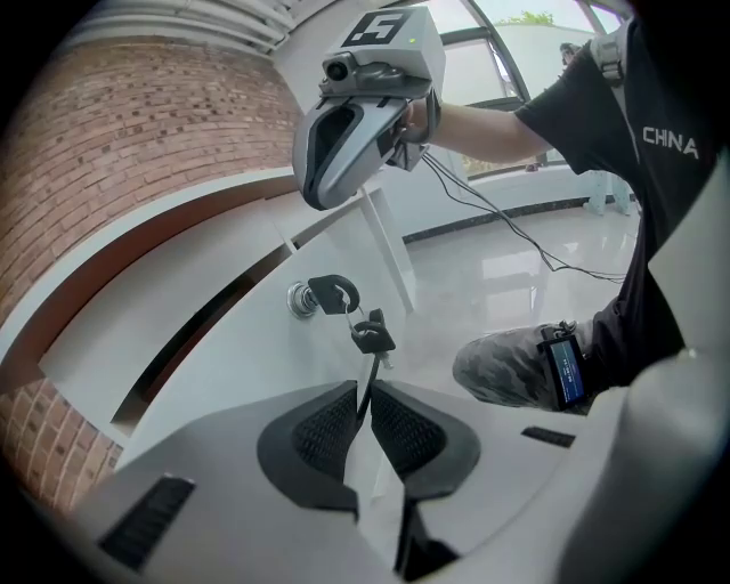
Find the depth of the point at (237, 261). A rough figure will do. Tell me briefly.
Estimated at 8 inches.

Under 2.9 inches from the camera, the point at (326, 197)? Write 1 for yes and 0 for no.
0

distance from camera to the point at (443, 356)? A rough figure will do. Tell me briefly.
26 inches.

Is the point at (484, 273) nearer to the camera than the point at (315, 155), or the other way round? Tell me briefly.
The point at (315, 155), I think.

